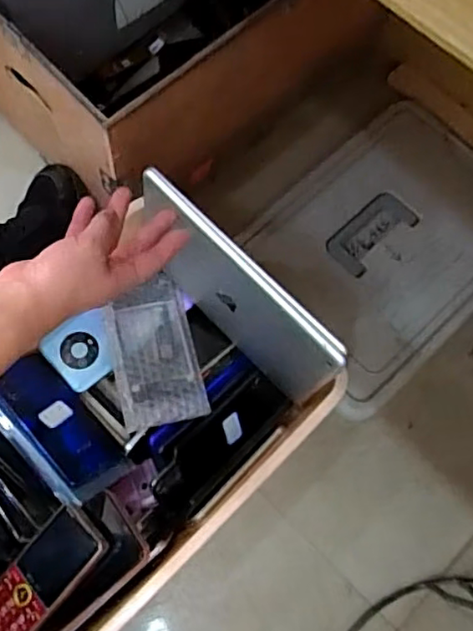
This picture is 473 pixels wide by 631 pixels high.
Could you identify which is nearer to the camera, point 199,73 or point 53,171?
point 199,73

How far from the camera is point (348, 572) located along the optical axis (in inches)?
26.86

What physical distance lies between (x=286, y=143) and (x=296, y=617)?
62.4cm

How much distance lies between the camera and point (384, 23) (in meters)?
0.84

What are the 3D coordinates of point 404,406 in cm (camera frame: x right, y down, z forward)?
(20.1, 11.0, 74.9)

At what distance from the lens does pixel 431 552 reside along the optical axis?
0.69 m

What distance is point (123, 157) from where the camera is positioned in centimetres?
60.8

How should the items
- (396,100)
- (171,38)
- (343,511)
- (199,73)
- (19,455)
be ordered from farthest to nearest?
(396,100)
(171,38)
(343,511)
(199,73)
(19,455)

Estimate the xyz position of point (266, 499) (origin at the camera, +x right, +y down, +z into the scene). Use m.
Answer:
(0.033, 0.213, 0.702)

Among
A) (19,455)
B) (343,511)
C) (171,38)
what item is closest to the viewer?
(19,455)

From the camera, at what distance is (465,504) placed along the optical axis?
723 millimetres

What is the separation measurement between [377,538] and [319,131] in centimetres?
56.2

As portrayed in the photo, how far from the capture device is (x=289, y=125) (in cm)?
88.6

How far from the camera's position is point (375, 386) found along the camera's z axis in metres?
0.74

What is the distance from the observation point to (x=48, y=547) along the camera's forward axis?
52.4cm

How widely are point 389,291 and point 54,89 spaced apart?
18.33 inches

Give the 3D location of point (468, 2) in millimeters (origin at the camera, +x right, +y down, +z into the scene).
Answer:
(44, -60, 121)

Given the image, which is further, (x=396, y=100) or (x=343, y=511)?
(x=396, y=100)

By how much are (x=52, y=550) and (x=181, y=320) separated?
0.863 feet

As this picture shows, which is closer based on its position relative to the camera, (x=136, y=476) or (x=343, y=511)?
(x=136, y=476)

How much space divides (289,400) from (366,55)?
0.52m

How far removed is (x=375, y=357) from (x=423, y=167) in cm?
28.3

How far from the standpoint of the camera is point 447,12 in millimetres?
125
